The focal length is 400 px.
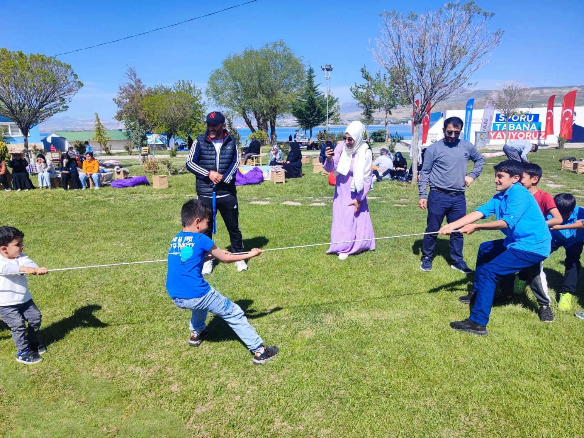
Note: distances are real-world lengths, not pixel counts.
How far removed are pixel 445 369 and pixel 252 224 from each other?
598cm

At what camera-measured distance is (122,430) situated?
9.85 ft

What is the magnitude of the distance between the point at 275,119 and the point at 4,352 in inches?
1958

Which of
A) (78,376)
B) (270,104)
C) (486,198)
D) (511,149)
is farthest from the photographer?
(270,104)

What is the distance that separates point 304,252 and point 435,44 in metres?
10.2

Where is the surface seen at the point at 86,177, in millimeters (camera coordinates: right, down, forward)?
(-7619, -1527, 14581)

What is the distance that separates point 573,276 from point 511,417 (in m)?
2.65

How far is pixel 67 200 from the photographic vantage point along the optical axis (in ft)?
40.8

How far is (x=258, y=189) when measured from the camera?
13878 mm

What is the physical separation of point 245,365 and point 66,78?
29.3 meters

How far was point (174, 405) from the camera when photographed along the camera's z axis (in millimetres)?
3242

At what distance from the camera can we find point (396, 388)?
338cm

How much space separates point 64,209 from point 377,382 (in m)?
10.5

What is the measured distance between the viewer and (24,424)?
10.0 feet

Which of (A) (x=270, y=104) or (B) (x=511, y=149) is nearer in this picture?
(B) (x=511, y=149)

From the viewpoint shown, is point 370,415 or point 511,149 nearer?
point 370,415

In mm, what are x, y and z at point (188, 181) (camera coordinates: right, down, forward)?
(-4182, -1509, 15939)

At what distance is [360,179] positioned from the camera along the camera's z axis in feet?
20.7

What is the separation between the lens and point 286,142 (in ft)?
108

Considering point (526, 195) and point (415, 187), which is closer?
point (526, 195)

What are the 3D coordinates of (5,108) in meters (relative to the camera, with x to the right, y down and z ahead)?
(-19.53, -7.54, 26.69)

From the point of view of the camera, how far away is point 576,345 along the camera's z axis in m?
3.95

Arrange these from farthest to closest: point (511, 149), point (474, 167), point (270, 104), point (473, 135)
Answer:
point (270, 104) → point (473, 135) → point (511, 149) → point (474, 167)
